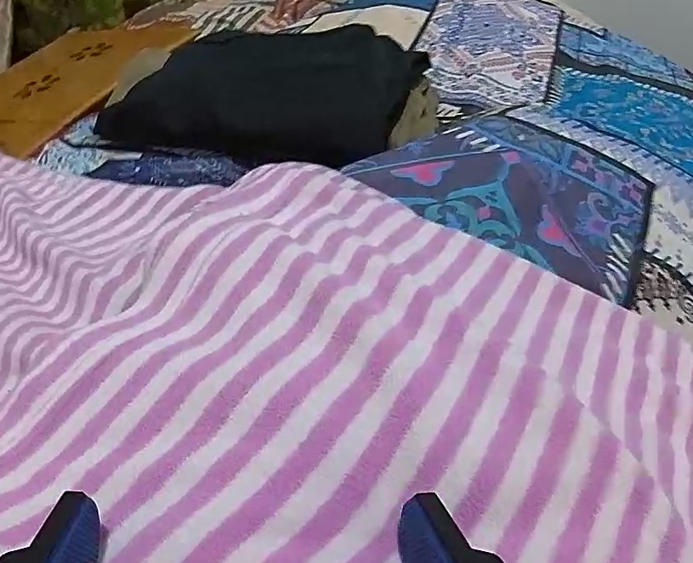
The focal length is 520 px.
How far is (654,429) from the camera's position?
0.516 ft

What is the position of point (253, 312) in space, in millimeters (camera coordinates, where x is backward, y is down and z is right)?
(-169, 10, -30)

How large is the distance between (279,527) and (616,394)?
129mm

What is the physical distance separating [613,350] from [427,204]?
158 mm

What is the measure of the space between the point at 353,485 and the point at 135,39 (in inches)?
35.55

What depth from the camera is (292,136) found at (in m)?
0.38

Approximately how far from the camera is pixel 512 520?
0.393ft

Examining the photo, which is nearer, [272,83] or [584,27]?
[272,83]

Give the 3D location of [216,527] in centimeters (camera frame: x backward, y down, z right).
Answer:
(-11.1, 5.7, -2.9)

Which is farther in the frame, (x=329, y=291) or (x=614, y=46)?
(x=614, y=46)

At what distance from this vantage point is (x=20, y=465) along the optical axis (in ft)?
0.40

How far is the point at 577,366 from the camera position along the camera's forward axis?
0.18 meters

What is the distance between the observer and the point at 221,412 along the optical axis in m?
0.14

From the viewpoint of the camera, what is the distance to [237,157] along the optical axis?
402 mm

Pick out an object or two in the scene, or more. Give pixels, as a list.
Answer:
- patterned blue patchwork bedspread (687, 125)

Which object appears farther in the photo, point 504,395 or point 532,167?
point 532,167

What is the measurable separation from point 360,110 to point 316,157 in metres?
0.05

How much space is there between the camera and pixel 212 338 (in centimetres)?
16.1
